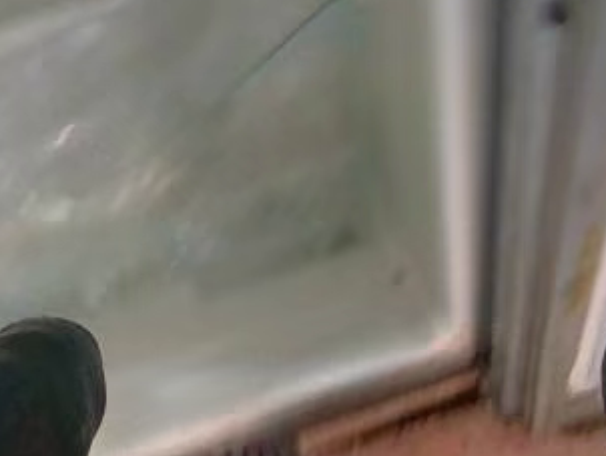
* **the spot at pixel (498, 123) distance from lens:** 27.6 centimetres.
* **the spot at pixel (11, 346) distance to camera:** 8.4 centimetres.
* **depth of the spot at pixel (424, 368):** 45.8 centimetres.
* **the spot at pixel (490, 213)/the spot at pixel (193, 288) farther from lens:** The spot at pixel (193, 288).
